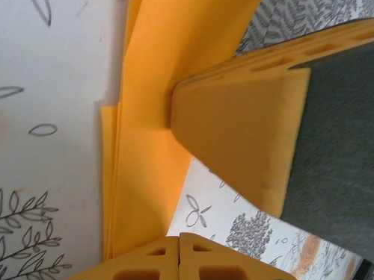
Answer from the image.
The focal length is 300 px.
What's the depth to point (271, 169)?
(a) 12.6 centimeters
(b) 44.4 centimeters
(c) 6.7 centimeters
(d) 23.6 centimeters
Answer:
c
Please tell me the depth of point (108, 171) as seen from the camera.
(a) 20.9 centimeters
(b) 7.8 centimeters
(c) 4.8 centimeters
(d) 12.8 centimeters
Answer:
b
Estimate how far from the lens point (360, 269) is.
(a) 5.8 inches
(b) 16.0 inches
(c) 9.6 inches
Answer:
b
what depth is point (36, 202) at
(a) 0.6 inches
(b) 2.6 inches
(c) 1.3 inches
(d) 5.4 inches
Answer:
b
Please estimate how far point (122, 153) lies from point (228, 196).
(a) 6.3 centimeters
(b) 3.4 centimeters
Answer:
a
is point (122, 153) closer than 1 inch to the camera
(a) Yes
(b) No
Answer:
b
